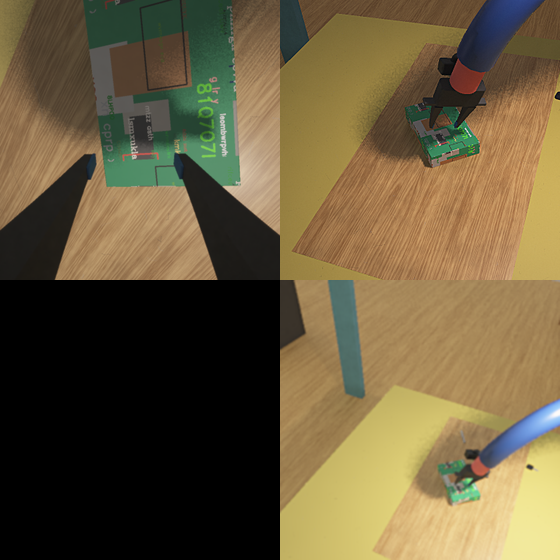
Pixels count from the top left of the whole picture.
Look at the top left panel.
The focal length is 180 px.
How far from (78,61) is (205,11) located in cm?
11.8

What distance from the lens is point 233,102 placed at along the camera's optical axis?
12.5 cm

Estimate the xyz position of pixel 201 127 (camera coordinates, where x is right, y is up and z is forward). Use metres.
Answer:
(0.043, 0.009, 0.132)

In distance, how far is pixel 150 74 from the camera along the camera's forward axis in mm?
135

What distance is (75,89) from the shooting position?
18.3cm

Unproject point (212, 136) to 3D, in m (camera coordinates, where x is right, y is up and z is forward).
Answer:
(0.051, 0.002, 0.131)

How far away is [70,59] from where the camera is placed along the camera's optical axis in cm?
18.0

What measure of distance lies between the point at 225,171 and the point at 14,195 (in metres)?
0.234

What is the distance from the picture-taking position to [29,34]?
18.6cm

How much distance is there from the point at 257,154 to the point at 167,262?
13.3 centimetres

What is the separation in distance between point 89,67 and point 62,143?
8.3 cm

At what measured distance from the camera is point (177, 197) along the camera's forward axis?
0.174 metres

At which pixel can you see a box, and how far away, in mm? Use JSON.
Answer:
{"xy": [163, 76], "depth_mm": 133}

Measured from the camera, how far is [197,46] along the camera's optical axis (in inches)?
4.95

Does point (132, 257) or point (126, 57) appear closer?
point (126, 57)

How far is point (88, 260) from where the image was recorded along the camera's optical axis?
0.207m
